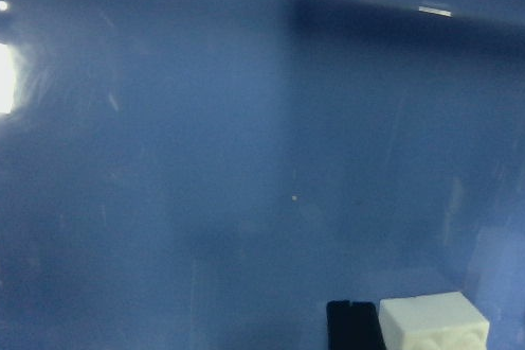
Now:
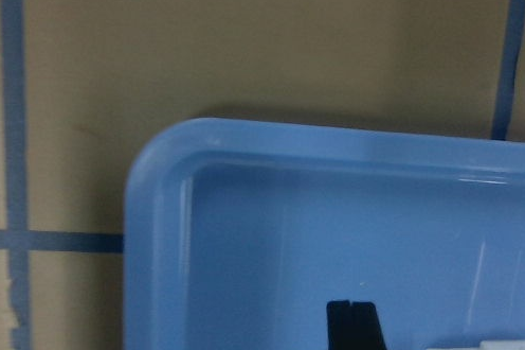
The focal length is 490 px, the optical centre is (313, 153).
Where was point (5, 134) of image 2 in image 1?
out of view
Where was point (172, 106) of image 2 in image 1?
out of view
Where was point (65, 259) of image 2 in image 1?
out of view
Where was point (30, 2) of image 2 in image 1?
out of view
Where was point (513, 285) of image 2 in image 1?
[487, 201]
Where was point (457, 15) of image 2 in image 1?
out of view
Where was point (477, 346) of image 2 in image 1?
[422, 299]
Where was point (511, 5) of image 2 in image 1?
out of view
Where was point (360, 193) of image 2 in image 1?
[219, 6]
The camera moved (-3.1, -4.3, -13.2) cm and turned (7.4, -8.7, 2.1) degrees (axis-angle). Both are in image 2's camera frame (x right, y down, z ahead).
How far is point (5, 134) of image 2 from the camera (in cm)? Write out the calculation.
Same point in image 1: out of view, so can't triangulate
Estimated depth ≈ 23.9 cm
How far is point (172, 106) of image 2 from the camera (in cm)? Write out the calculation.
Same point in image 1: out of view, so can't triangulate
Estimated depth ≈ 24.7 cm
